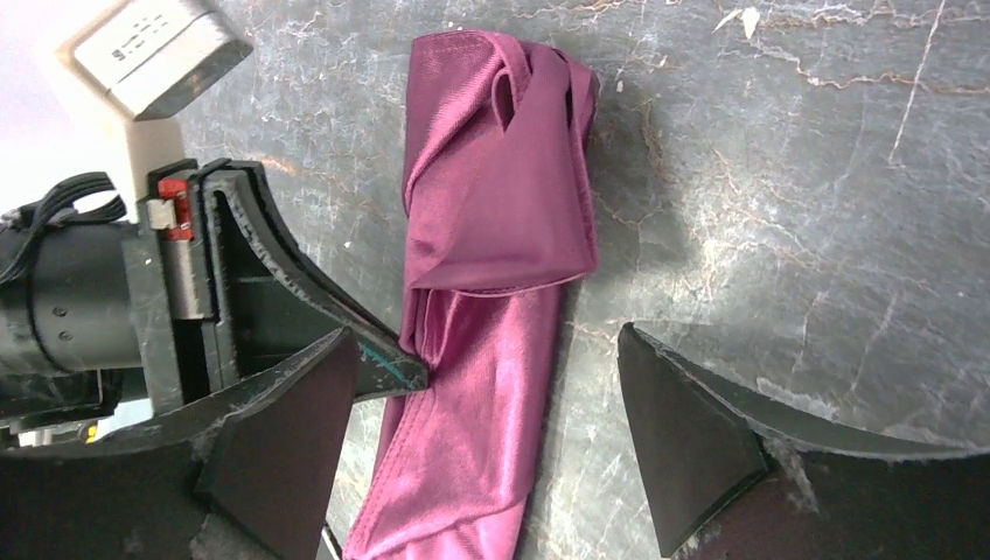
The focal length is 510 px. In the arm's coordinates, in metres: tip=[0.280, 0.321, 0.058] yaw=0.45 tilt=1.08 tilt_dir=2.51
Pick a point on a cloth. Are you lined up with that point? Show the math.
Cloth: at (500, 93)
Spot straight below the gripper: (578, 327)
Offset right in the image: about -0.016 m
Offset up in the image: about 0.083 m
Image right, in the arm's axes = (cos(yaw), sin(yaw)) = (cos(0.45), sin(0.45)) = (0.900, 0.435)
Image up, in the arm's axes = (-sin(yaw), cos(yaw)) = (-0.435, 0.900)
Move = offset right * image right + offset up * image up = -0.016 * (0.900, 0.435) + 0.083 * (-0.435, 0.900) = (-0.051, 0.068) m
Goal = tip + move = (0.280, 0.321) + (-0.051, 0.068) = (0.229, 0.389) m
Length of the move = sqrt((-0.051)^2 + 0.068^2) = 0.085 m
Lined up (within 0.02 m)? 0.085 >= 0.02, so no
